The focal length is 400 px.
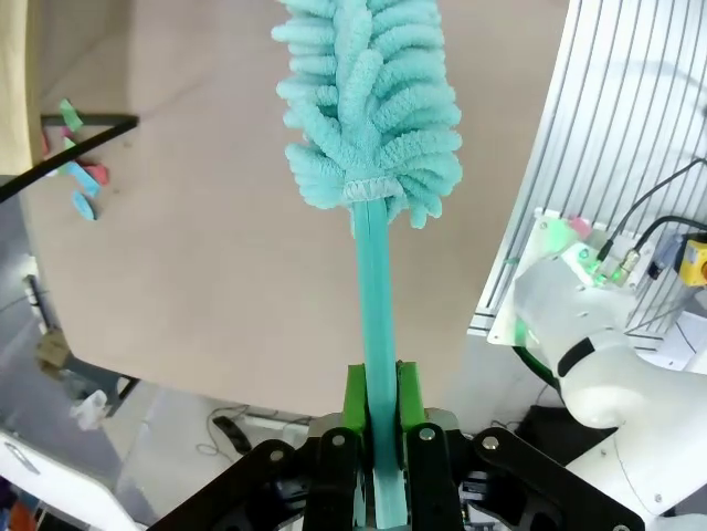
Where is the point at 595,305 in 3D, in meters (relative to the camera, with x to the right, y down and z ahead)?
(0.312, 0.044, 0.462)

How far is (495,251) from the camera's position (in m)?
0.413

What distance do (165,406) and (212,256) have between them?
200.5 cm

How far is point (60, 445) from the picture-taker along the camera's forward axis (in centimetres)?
247.6

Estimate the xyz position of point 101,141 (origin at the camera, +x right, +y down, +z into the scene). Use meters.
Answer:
(-0.226, -0.116, 0.290)

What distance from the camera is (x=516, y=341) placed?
63.8 cm

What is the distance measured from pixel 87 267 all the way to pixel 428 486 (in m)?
0.532

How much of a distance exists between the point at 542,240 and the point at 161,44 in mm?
541

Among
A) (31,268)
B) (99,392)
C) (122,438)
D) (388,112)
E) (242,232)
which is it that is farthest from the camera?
(122,438)

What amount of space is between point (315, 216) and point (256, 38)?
0.184 metres

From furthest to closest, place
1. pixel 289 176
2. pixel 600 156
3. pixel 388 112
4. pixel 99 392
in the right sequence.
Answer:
1. pixel 99 392
2. pixel 600 156
3. pixel 289 176
4. pixel 388 112

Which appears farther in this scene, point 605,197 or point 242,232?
point 605,197

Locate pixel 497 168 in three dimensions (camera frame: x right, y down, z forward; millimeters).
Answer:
(136, -100, 365)

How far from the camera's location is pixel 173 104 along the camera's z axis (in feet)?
1.122

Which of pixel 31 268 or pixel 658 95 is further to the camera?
pixel 31 268

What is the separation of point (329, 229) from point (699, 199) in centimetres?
60.6

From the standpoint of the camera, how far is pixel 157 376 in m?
0.553

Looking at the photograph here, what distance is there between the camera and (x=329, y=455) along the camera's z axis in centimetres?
9.5

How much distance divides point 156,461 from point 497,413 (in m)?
2.336

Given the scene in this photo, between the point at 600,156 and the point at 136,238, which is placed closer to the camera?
the point at 136,238

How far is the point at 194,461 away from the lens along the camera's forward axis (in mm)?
2333

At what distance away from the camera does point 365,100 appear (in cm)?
10.2

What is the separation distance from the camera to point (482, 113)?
0.337 m
